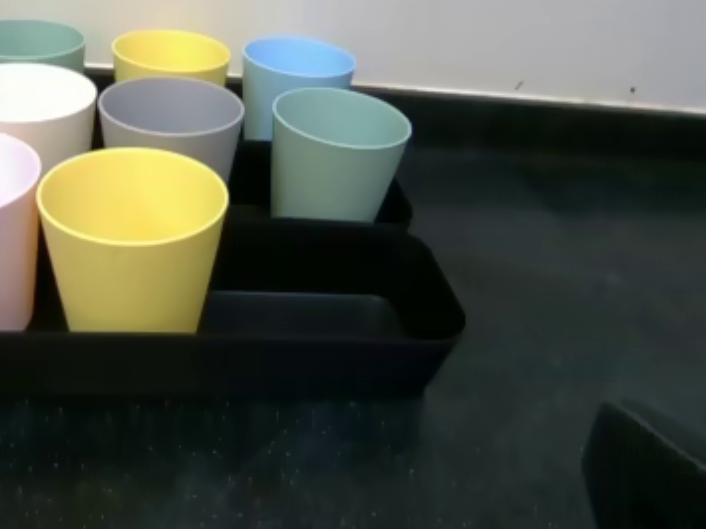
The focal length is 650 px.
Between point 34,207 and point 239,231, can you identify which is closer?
point 34,207

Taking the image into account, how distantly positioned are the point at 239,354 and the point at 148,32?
27.6 centimetres

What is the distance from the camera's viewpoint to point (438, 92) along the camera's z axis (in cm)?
55.2

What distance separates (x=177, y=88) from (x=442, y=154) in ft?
0.878

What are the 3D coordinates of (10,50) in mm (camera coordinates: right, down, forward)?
(-233, -146, 402)

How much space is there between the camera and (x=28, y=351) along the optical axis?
0.251 meters

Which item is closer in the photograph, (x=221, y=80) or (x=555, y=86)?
(x=221, y=80)

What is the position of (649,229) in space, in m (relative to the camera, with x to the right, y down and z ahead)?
(0.219, -0.027, 0.524)

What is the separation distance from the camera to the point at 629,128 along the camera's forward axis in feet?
1.944

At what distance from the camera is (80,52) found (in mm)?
389

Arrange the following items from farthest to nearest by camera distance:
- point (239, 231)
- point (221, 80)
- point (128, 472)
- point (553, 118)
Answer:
1. point (553, 118)
2. point (221, 80)
3. point (239, 231)
4. point (128, 472)

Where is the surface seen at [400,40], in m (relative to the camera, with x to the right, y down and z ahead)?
(0.037, -0.181, 0.525)

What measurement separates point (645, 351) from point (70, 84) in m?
0.355

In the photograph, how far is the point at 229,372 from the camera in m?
0.285

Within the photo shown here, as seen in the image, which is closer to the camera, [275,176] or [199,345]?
[199,345]

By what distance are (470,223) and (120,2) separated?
0.311 m

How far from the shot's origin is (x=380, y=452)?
29.2 centimetres

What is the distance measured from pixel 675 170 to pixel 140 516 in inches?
22.55

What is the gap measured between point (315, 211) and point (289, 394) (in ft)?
0.373

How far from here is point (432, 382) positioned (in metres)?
0.336

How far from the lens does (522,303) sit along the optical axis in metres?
0.401

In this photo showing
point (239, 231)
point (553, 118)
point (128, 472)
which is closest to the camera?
point (128, 472)

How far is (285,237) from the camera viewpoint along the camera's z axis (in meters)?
0.343
